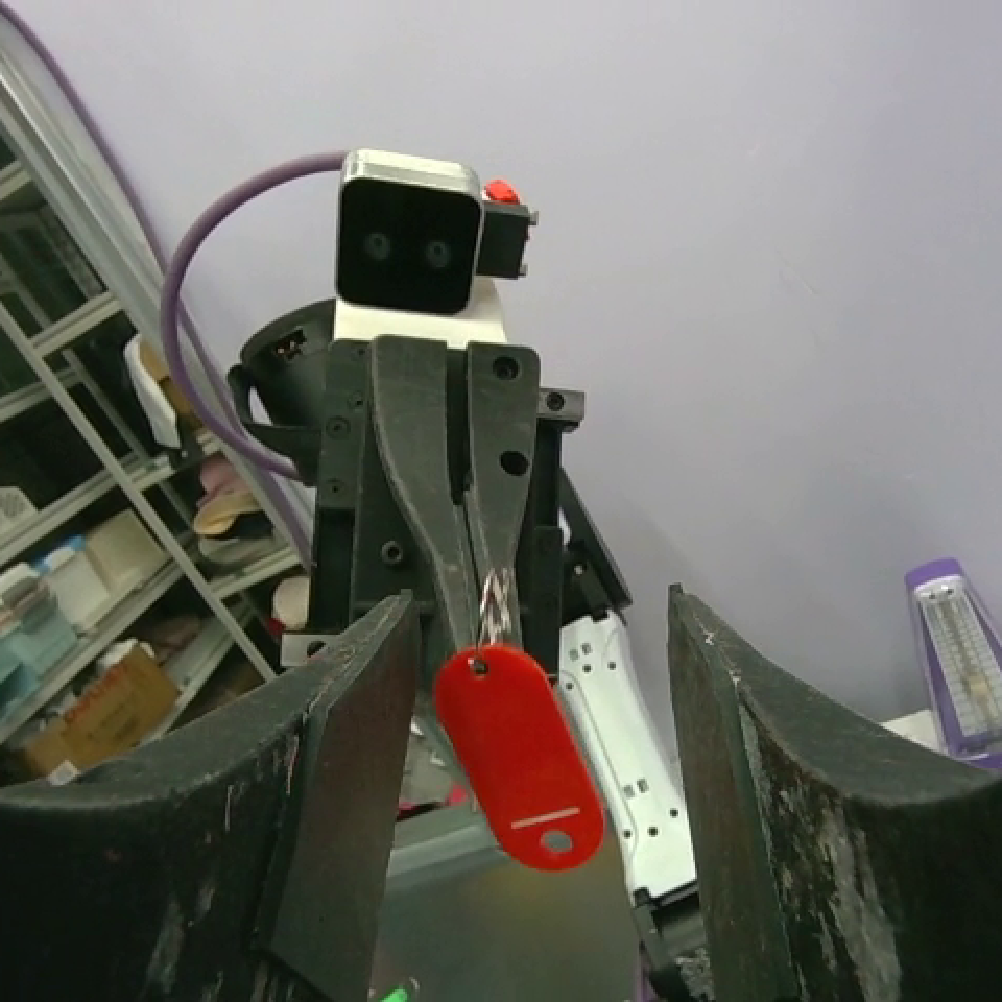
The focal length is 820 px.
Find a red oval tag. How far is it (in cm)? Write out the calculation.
Pixel: (520, 760)
Endpoints: (470, 648), (573, 868)
Apparent span = sqrt((573 - 470)**2 + (868 - 648)**2) = 243 px
Actual span ~ 4.6 cm
Depth = focal length * actual span / apparent span = 820 * 4.6 / 243 = 15.5 cm
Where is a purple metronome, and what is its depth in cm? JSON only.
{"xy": [967, 658], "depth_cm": 58.9}
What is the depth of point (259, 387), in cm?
31.1
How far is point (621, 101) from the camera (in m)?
0.595
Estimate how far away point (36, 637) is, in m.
1.999
